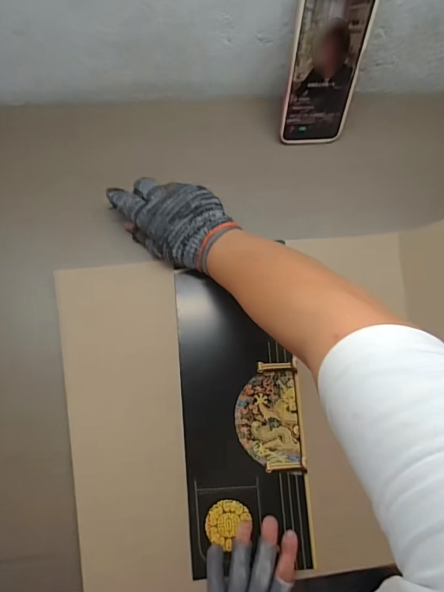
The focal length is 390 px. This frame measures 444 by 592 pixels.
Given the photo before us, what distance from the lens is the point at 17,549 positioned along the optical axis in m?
0.459

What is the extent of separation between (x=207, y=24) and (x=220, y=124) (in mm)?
142

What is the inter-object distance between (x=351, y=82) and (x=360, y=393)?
15.91 inches

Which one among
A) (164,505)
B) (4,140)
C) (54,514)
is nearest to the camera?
(164,505)

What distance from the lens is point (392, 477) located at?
0.185 metres

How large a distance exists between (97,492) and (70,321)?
20.5 cm

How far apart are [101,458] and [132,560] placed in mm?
123

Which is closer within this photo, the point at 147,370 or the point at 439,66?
the point at 147,370

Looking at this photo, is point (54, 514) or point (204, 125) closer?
point (54, 514)

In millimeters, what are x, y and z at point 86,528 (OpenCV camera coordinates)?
(-154, 266, 408)

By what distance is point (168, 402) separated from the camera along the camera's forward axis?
493 millimetres

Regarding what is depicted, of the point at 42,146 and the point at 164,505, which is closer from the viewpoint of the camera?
the point at 164,505

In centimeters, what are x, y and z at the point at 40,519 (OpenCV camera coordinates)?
(-25.0, 30.9, 49.3)

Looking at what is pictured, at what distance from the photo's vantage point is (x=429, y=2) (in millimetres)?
462

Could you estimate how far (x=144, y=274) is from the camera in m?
0.491

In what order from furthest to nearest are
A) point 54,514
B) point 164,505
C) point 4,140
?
point 4,140 > point 54,514 > point 164,505

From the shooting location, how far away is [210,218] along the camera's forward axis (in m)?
0.451

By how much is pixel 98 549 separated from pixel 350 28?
63.3 cm

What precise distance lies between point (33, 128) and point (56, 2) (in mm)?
197

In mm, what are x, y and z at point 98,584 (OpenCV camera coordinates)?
(-137, 321, 391)

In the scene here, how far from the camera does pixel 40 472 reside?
1.666ft

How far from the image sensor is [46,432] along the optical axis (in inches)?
20.74

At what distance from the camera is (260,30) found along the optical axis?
0.474 m
